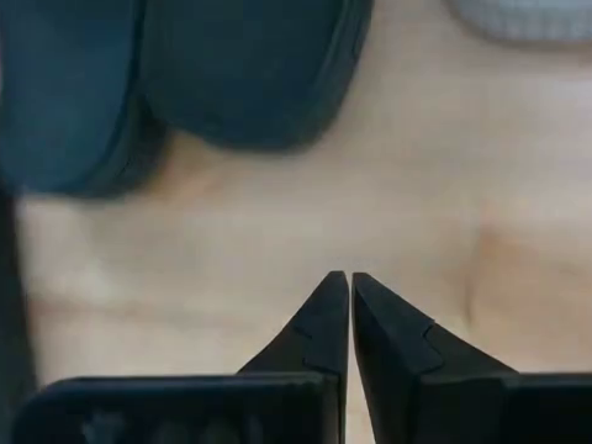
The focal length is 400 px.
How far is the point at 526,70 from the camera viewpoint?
0.129 meters

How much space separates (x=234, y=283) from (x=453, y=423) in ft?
0.441

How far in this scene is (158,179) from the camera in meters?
0.185

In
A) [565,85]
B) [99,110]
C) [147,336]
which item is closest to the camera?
[565,85]

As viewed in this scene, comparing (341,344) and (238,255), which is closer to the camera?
(341,344)

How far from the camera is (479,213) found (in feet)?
0.444

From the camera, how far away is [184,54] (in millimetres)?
140

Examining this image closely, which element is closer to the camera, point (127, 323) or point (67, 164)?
point (67, 164)

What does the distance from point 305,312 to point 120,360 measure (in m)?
0.154

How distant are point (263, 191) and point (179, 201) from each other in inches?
1.63

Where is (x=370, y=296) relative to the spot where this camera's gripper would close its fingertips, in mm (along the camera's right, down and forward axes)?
(-1, -2, -22)

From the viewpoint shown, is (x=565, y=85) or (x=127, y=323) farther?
(x=127, y=323)

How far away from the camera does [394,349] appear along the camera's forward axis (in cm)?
6.6

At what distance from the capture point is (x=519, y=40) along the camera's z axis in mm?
129

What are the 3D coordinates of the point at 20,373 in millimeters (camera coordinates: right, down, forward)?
(-132, 72, 198)

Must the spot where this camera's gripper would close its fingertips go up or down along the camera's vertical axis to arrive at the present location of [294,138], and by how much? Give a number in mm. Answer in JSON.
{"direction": "up", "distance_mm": 47}

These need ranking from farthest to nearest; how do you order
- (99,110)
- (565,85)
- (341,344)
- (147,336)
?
(147,336)
(99,110)
(565,85)
(341,344)

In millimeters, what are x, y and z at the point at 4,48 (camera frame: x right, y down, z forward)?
(-123, -73, 175)

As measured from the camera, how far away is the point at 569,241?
0.411 ft

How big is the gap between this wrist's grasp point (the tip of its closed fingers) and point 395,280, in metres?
0.043

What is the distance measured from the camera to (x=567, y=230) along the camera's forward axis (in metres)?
0.125

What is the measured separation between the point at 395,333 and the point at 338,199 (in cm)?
8.9

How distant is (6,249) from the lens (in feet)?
0.647

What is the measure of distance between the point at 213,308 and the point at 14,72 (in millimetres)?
130

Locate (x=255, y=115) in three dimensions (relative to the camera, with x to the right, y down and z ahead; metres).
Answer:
(-0.013, -0.035, 0.132)

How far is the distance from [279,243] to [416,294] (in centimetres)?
5.7

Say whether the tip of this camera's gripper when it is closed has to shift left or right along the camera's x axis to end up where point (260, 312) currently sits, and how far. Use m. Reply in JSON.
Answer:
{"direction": "left", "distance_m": 0.032}
